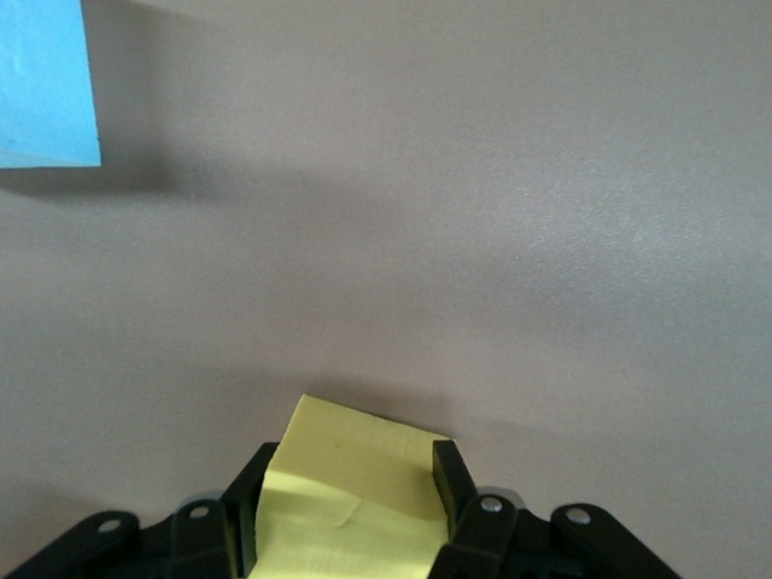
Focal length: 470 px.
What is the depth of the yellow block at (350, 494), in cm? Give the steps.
Actual size ≈ 4.9 cm
Endpoints: (263, 485), (441, 505)
Size in pixels = √((441 − 263)² + (505 − 485)²) = 179 px
Depth = focal length × actual size / size in pixels = 470 × 4.9 / 179 = 12.9 cm
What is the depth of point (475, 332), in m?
0.18
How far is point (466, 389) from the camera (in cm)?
17.9
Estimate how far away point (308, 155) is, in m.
0.17
